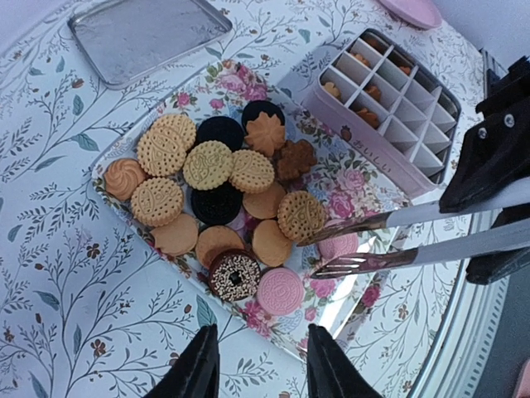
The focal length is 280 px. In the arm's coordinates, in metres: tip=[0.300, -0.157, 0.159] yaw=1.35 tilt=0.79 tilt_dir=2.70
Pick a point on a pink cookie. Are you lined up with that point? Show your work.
Pink cookie: pixel (280, 289)
Spot straight below the gripper: (228, 308)
Error right in the picture ≈ 0.047 m
Error up in the picture ≈ 0.016 m
Picture right, in the arm's axes = (cos(yaw), sin(yaw)) = (cos(1.35), sin(1.35)) = (0.219, 0.976)
Picture up, in the arm's axes = (-sin(yaw), cos(yaw)) = (-0.976, 0.219)
Move = error right · picture right + error up · picture up = 0.047 · (0.219, 0.976) + 0.016 · (-0.976, 0.219) = (-0.005, 0.049) m
Target = tip + move = (0.300, -0.157) + (-0.005, 0.049) = (0.295, -0.108) m
Distance to move = √((-0.005)² + 0.049²) = 0.049 m
Lined up (within 0.02 m)? 0.049 ≥ 0.02, so no
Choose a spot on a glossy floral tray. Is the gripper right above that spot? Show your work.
Glossy floral tray: pixel (350, 186)
Spot straight below the gripper: (228, 308)
Error right in the picture ≈ 0.132 m
Error up in the picture ≈ 0.122 m
Picture right, in the arm's axes = (cos(yaw), sin(yaw)) = (cos(1.35), sin(1.35)) = (0.219, 0.976)
Picture up, in the arm's axes = (-sin(yaw), cos(yaw)) = (-0.976, 0.219)
Move = error right · picture right + error up · picture up = 0.132 · (0.219, 0.976) + 0.122 · (-0.976, 0.219) = (-0.090, 0.156) m
Target = tip + move = (0.300, -0.157) + (-0.090, 0.156) = (0.210, -0.001) m
Distance to move = √((-0.090)² + 0.156²) = 0.180 m
Lined up (within 0.02 m)? 0.180 ≥ 0.02, so no
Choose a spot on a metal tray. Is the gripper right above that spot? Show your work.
Metal tray: pixel (127, 39)
Spot straight below the gripper: (228, 308)
Error right in the picture ≈ -0.147 m
Error up in the picture ≈ 0.309 m
Picture right, in the arm's axes = (cos(yaw), sin(yaw)) = (cos(1.35), sin(1.35)) = (0.219, 0.976)
Picture up, in the arm's axes = (-sin(yaw), cos(yaw)) = (-0.976, 0.219)
Move = error right · picture right + error up · picture up = -0.147 · (0.219, 0.976) + 0.309 · (-0.976, 0.219) = (-0.334, -0.076) m
Target = tip + move = (0.300, -0.157) + (-0.334, -0.076) = (-0.034, -0.233) m
Distance to move = √((-0.334)² + (-0.076)²) = 0.343 m
Lined up (within 0.02 m)? 0.343 ≥ 0.02, so no
